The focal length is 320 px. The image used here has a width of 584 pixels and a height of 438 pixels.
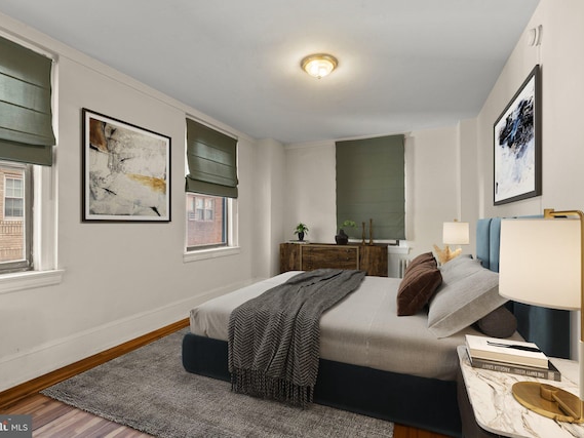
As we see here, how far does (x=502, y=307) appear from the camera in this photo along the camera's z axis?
5.74ft

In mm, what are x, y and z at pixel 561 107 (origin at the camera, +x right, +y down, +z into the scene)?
(1424, -590, 1681)

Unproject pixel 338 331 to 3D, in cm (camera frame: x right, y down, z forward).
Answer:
(28, 68, 190)

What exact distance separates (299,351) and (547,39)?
2356 millimetres

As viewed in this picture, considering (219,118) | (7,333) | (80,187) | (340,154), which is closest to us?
(7,333)

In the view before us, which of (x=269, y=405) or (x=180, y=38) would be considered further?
(x=180, y=38)

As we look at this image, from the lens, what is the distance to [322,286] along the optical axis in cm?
266

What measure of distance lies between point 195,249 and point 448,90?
11.4 ft

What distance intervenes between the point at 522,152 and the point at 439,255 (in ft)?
5.38

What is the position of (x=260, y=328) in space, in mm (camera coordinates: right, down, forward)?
(-206, 709, 2039)

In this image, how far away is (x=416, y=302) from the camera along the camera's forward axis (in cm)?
201

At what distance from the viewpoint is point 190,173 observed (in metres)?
3.84

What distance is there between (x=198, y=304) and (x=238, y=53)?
2.84 meters

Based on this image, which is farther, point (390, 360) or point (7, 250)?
point (7, 250)

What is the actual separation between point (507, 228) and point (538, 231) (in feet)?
0.32

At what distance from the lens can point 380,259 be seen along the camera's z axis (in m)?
4.57

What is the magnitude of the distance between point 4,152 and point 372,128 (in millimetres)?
4115

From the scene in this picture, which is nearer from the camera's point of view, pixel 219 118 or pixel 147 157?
pixel 147 157

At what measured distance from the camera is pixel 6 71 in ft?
7.02

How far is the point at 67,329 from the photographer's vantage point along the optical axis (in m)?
2.51

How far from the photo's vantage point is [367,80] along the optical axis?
3077mm

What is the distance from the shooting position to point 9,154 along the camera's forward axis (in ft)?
7.01

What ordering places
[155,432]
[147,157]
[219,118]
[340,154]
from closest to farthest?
[155,432], [147,157], [219,118], [340,154]
